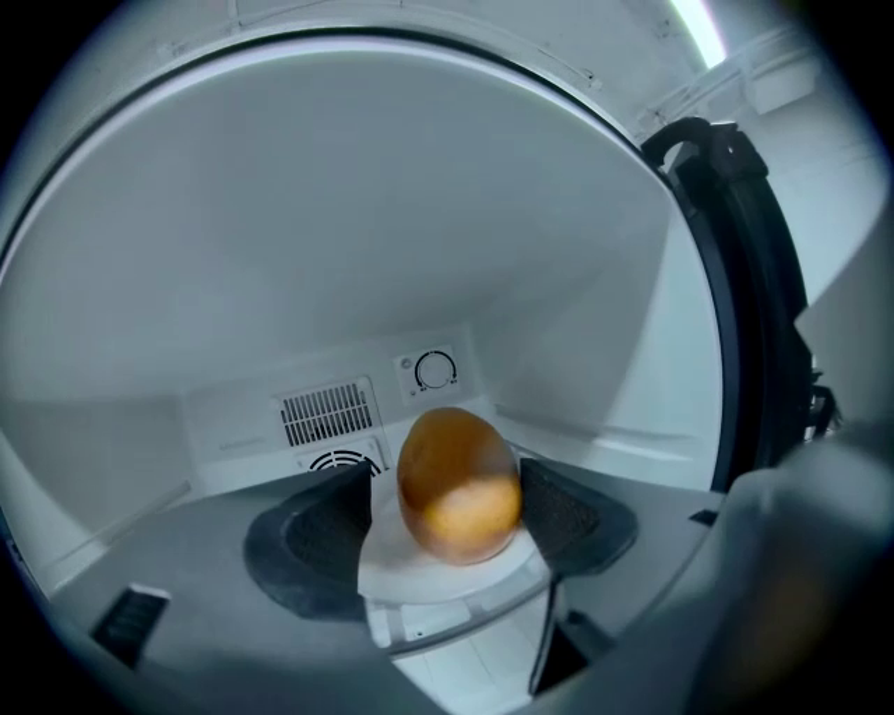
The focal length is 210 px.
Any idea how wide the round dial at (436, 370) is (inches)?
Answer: About 1.7 inches across.
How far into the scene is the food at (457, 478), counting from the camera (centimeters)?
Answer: It's roughly 6.9 centimeters from the lens.
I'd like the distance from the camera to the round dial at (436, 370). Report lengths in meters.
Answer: 0.228 meters from the camera.
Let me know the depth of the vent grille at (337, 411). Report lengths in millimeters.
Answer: Its depth is about 192 millimeters.
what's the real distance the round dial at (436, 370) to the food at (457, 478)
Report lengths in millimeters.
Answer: Somewhere around 161 millimeters.
